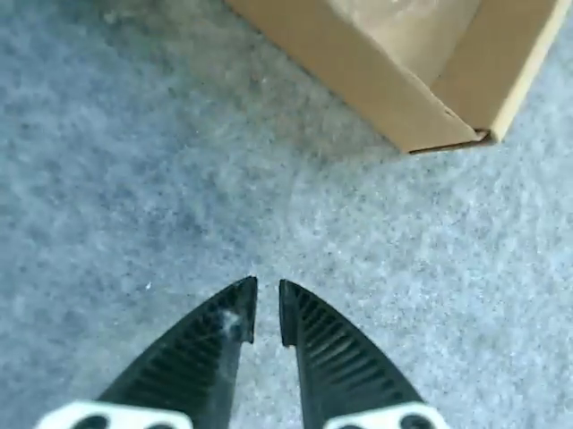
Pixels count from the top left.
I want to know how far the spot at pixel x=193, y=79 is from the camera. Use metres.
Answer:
0.126
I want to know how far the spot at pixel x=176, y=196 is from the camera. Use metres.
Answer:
0.126
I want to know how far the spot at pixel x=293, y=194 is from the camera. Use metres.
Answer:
0.139
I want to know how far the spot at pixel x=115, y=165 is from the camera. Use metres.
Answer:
0.119
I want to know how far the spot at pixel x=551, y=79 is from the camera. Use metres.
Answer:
0.179
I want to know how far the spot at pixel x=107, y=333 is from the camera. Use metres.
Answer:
0.120
